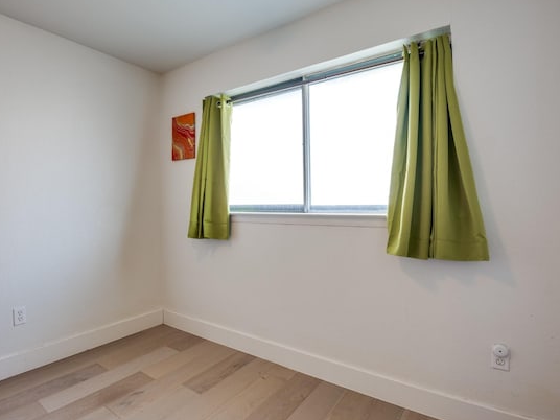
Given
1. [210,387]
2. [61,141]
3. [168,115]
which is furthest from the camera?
[168,115]

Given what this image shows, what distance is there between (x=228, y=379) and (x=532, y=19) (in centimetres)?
242

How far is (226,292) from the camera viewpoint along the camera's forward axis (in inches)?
95.8

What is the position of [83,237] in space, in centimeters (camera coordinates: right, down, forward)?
(-153, 22, 230)

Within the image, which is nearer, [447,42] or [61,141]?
[447,42]

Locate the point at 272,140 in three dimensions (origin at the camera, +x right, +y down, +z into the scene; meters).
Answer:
(-0.06, -0.52, 2.33)

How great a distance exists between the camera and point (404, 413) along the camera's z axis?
1.64m

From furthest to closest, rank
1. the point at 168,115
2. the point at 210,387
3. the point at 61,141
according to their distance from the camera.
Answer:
the point at 168,115, the point at 61,141, the point at 210,387

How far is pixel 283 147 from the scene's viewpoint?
2.27m

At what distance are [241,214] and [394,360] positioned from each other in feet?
4.42

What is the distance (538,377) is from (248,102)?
7.69 ft

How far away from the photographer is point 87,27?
2.05m

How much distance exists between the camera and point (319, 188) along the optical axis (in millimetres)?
2116

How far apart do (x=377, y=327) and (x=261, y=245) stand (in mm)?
917

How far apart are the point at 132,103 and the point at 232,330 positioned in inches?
83.0

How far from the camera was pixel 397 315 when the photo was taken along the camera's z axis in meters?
1.74

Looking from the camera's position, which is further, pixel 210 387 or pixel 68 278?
pixel 68 278

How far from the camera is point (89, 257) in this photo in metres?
2.34

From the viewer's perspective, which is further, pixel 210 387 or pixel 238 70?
pixel 238 70

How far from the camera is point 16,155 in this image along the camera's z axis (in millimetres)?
1925

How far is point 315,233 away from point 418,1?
1.37m

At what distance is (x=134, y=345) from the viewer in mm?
2376

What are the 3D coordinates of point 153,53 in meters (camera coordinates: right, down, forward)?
(-1.04, -1.27, 2.46)
